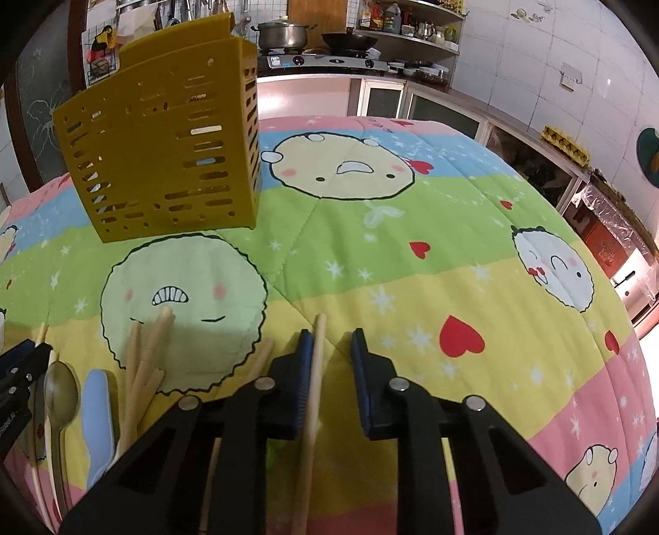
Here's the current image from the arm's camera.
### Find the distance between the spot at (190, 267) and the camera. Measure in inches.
about 5.7 in

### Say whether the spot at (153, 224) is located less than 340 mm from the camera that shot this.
yes

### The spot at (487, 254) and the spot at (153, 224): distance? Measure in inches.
about 9.9 in

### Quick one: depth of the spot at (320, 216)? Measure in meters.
about 0.180 m

